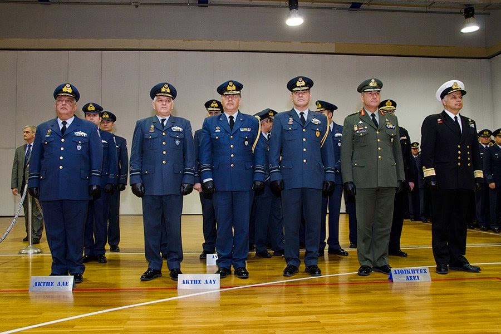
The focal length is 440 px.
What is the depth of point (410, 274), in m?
4.027
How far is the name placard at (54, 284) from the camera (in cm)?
381.8
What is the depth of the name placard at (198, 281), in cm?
384.4
